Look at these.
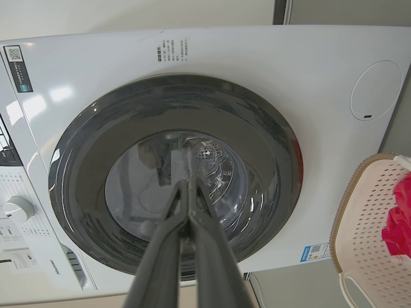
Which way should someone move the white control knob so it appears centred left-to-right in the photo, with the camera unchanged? Right.
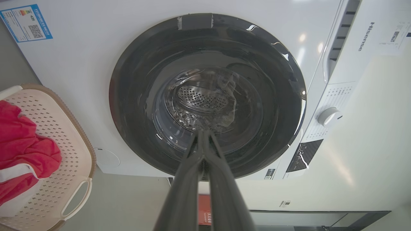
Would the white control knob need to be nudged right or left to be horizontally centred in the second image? Left.
